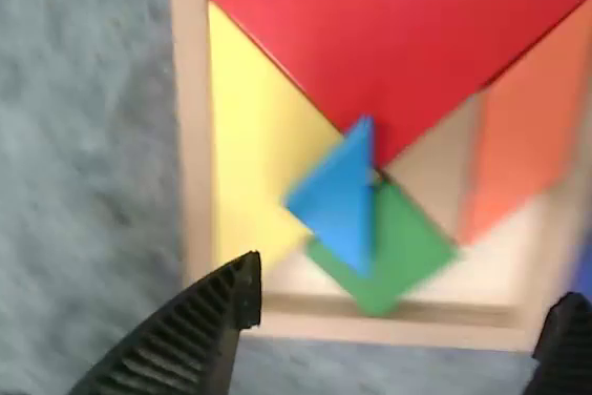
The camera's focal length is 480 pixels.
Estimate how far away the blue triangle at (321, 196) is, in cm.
13.9
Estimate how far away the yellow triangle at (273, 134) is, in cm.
14.2
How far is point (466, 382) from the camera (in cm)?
17.9
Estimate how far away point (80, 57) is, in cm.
14.6
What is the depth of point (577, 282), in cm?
15.2
